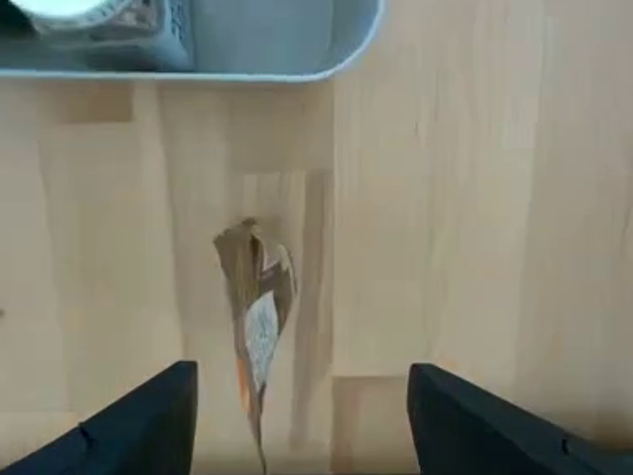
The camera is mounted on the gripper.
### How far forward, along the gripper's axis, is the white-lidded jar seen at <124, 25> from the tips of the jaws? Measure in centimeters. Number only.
7.4

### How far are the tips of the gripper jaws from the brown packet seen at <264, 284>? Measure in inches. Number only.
4.0

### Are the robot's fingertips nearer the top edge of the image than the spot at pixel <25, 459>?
yes

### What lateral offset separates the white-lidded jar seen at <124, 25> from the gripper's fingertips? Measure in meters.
0.047 to the left

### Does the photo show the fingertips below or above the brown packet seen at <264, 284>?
below

